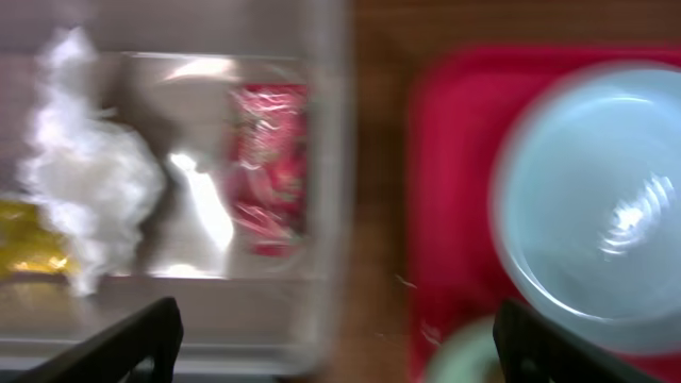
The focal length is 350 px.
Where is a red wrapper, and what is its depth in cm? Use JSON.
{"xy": [268, 155], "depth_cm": 20.9}
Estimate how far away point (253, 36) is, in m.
0.234
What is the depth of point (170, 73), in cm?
23.5
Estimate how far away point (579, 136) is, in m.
0.234
